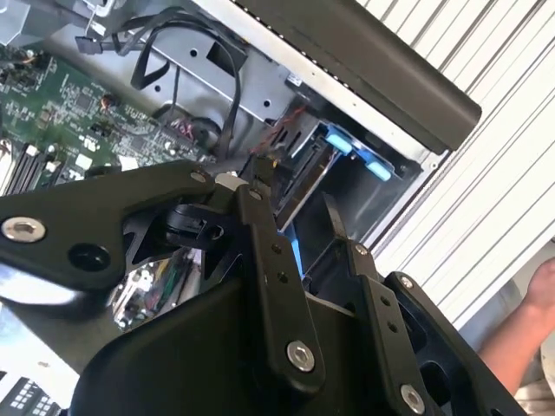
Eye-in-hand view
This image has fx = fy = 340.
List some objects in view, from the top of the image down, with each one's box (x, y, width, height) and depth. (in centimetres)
- black cable: [183, 4, 64, 47], 21.0 cm
- black cable: [119, 7, 65, 49], 21.6 cm
- black cable: [112, 13, 97, 77], 25.2 cm
- black cable: [132, 22, 109, 138], 24.9 cm
- black cable: [75, 34, 67, 21], 29.1 cm
- green circuit board: [0, 47, 209, 142], 31.7 cm

